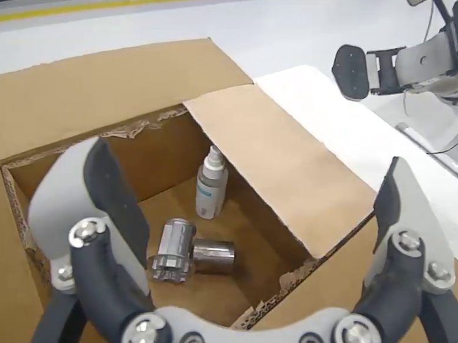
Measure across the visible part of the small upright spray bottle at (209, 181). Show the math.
Actual size ≈ 3.8 cm
Edge pixels: (196, 180), (226, 184)
Size in pixels = sqrt((226 - 196)^2 + (184 - 180)^2) = 30 px
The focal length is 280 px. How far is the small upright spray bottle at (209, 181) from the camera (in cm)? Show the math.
Depth = focal length * actual size / size in pixels = 280 * 3.8 / 30 = 35.5 cm
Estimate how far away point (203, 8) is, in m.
2.371
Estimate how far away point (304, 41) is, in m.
2.374
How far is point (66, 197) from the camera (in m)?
0.078
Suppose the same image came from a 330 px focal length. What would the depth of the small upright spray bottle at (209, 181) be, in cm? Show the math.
Depth = focal length * actual size / size in pixels = 330 * 3.8 / 30 = 41.8 cm
